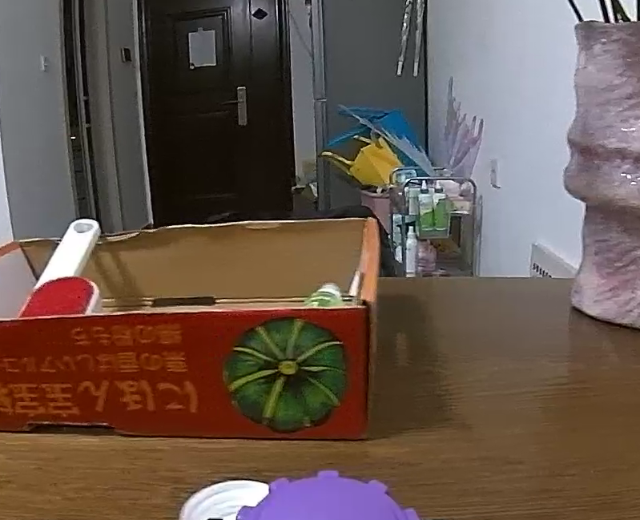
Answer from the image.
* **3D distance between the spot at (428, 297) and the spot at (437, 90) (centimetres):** 232.0
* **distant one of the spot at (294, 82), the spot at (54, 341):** spot at (294, 82)
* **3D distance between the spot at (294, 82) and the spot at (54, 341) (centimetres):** 450.3
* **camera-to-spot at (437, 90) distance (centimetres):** 263.2
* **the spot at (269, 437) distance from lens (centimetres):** 28.6
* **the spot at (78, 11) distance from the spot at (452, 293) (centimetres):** 383.7
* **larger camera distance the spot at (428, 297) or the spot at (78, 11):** spot at (78, 11)
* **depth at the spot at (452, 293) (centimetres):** 51.2
